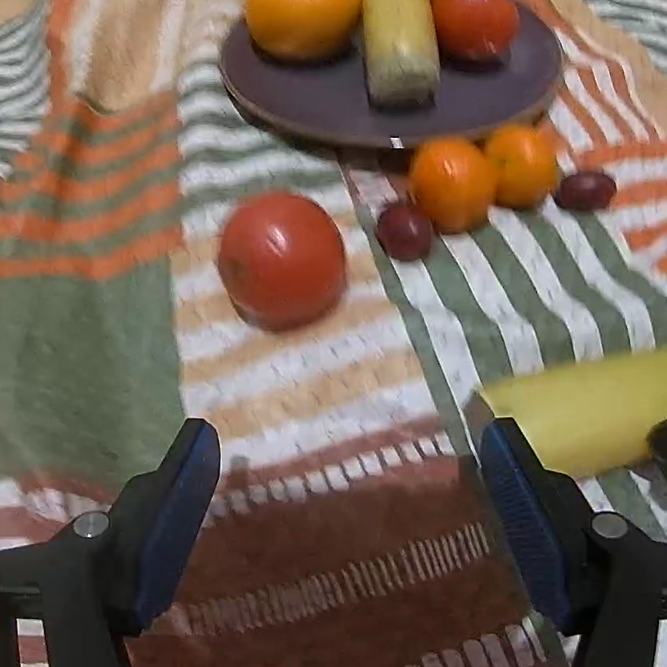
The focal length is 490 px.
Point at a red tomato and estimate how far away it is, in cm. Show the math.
Pixel: (281, 256)
Endpoints: (256, 196), (307, 322)
Span in the image = √((307 − 256)² + (322 − 196)²) = 136 px
True span ≈ 4.6 cm
Distance from the camera = focal length × true span / span in the image = 490 × 4.6 / 136 = 16.6 cm
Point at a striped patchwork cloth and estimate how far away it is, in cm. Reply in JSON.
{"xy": [1, 317], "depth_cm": 15.6}
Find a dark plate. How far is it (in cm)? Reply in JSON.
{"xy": [321, 103], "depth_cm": 23.0}
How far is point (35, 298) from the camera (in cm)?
17.3
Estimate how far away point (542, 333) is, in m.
0.16
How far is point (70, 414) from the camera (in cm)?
14.4
